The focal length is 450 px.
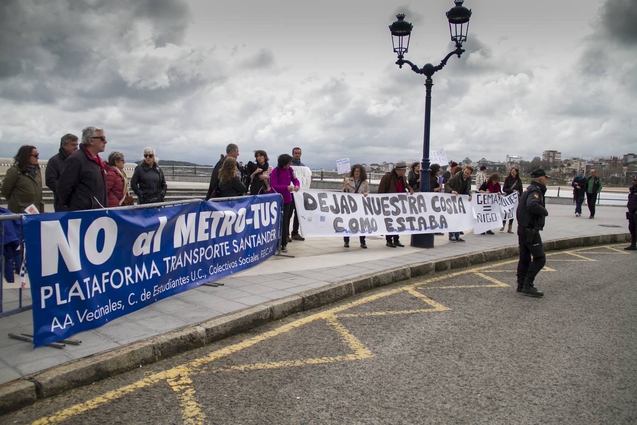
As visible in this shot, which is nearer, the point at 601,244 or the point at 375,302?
the point at 375,302

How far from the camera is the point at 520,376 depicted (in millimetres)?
3811

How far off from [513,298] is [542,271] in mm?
2504

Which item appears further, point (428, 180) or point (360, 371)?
point (428, 180)

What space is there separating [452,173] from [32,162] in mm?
10608

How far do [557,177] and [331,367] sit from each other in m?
32.1

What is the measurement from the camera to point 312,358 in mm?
4121

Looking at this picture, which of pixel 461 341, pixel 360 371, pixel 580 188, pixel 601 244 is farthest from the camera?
pixel 580 188

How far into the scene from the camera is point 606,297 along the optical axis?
6531mm

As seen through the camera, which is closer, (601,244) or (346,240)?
(346,240)

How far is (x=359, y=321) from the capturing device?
5258 millimetres

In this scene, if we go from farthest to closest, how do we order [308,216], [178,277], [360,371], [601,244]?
1. [601,244]
2. [308,216]
3. [178,277]
4. [360,371]

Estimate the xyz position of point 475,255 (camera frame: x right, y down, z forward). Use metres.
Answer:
(3.22, 0.88, 9.19)

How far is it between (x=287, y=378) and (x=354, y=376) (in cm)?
56

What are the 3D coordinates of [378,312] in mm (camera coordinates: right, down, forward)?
(756, 1254, 5617)

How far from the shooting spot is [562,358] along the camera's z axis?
13.8 feet

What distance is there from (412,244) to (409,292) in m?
3.59

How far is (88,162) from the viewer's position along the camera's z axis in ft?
16.1

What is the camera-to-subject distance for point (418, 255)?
8.91 meters

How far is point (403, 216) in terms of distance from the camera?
9.88 meters

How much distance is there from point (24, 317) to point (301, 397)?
3062 millimetres

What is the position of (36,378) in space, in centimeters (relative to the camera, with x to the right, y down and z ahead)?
(-209, 123, 330)

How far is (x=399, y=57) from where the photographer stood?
35.0 feet
